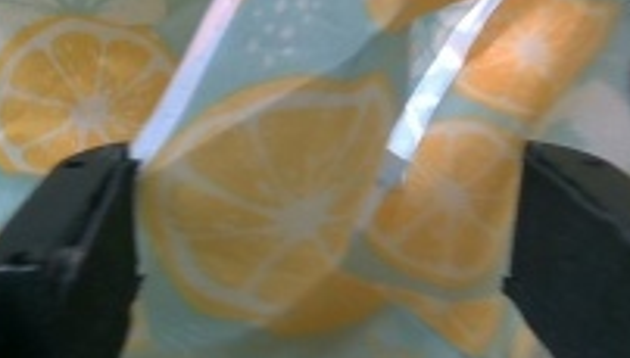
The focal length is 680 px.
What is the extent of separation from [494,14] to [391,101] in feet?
0.383

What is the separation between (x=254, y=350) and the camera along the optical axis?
15.1 centimetres

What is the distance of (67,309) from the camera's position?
0.070m

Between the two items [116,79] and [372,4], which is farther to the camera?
[116,79]

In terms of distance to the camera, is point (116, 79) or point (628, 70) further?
point (628, 70)

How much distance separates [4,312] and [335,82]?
48 millimetres

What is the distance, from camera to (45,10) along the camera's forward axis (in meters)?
0.152

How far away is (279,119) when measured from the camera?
90mm

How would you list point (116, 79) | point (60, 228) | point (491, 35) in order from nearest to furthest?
point (60, 228) → point (116, 79) → point (491, 35)

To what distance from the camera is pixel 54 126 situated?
15.5 centimetres

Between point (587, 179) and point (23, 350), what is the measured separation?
70 mm

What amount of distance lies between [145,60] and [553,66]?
111mm

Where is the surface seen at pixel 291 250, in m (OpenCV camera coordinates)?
(-0.004, 0.011, 0.105)

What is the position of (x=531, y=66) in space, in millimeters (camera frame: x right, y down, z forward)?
(59, -31, 189)

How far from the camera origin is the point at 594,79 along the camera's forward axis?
195 mm

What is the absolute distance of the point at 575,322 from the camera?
87 millimetres

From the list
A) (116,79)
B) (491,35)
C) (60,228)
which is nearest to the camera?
(60,228)

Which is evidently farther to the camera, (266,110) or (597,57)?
(597,57)

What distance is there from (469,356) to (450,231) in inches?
1.14

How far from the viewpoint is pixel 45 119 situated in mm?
154

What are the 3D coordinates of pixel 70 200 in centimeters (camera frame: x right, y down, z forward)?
(-3.0, 0.3, 8.0)

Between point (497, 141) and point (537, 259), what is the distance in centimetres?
8.5

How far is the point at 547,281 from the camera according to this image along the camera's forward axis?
0.094 meters
